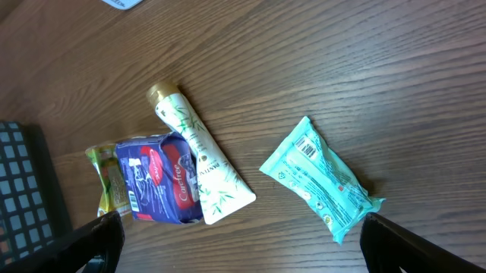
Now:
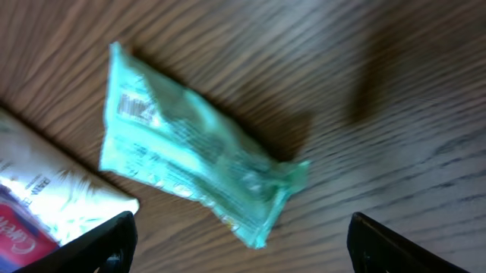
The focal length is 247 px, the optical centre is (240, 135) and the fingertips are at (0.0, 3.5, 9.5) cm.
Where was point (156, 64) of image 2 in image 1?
[318, 130]
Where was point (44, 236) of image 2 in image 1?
[191, 196]
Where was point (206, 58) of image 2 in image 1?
[344, 137]
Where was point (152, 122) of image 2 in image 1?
[313, 157]
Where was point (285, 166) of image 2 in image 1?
[372, 198]
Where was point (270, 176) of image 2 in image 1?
[367, 199]
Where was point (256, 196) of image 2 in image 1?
[357, 206]
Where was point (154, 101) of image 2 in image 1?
[320, 149]
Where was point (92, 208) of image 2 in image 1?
[233, 189]
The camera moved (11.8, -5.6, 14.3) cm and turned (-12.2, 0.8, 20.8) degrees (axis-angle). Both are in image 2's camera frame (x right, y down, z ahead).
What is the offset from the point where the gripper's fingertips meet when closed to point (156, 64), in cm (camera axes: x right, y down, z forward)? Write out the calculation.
Match in image 1: (318, 130)
Lens distortion: small
With the camera's turn undone = (318, 130) rotated by (12.2, -0.8, -20.8) degrees = (301, 49)
Shift in x = 301 - 156 = 145 px
Pixels from centre = 301 - 240 = 61 px
Depth = (focal length * move right - pixels from centre * move ahead) / shift = (247 * 11.8 - 61 * 14.3) / 145 = (2914.6 - 872.3) / 145 = 2042.3 / 145 = 14.1 cm
Right of the camera = (x - centre x) * depth / focal length = (156 - 240) * 14.1 / 247 = -4.8 cm
Down from the camera = (y - centre y) * depth / focal length = (64 - 135) * 14.1 / 247 = -4.1 cm
From the fingertips = (right, down, depth) - fingertips = (-4.8, -4.1, 14.1) - (0.0, 3.5, 9.5) = (-4.8, -7.6, 4.6) cm
Between the fingers? no
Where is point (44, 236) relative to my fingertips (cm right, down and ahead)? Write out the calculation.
Match in image 1: (191, 196)
Lens distortion: small
With the camera's turn undone = (191, 196) rotated by (12.2, -0.8, -20.8) degrees = (204, 157)
Shift in x = 204 - 44 = 160 px
Pixels from centre = 204 - 240 = -36 px
Depth = (focal length * move right - pixels from centre * move ahead) / shift = (247 * 11.8 - (-36) * 14.3) / 160 = (2914.6 - (-514.8)) / 160 = 3429.4 / 160 = 21.4 cm
Right of the camera ≈ -17.2 cm
Down from the camera ≈ 8.9 cm
From the fingertips = (right, down, depth) - fingertips = (-17.2, 8.9, 21.4) - (0.0, 3.5, 9.5) = (-17.2, 5.4, 11.9) cm
Between the fingers? no
